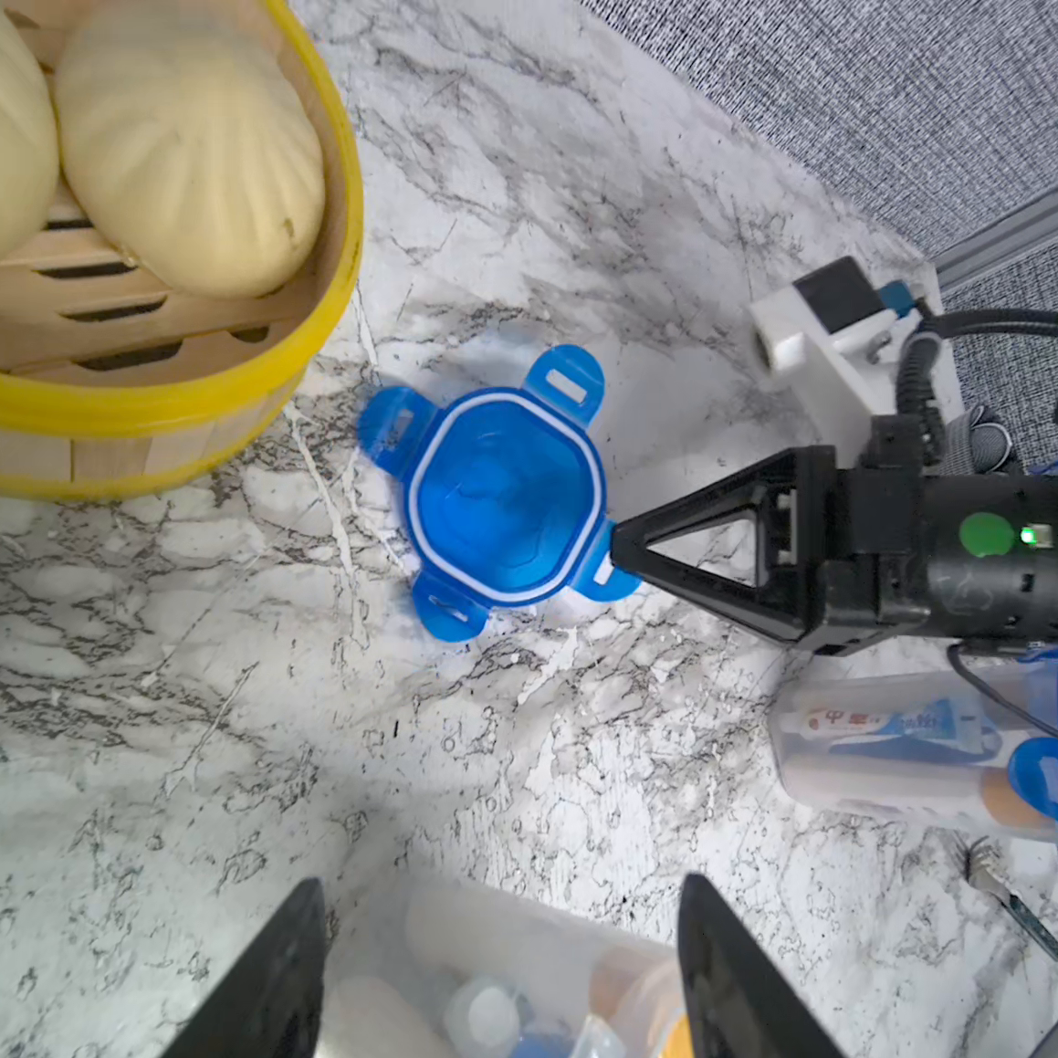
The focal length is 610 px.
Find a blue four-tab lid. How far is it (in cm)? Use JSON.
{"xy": [500, 508], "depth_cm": 24.6}
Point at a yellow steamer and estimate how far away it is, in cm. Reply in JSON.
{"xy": [21, 408], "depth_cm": 13.3}
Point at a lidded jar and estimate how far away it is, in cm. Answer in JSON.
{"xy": [925, 750], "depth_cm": 29.2}
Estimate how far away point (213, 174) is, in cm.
16.7
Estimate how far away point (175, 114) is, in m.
0.161
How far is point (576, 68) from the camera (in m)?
0.360
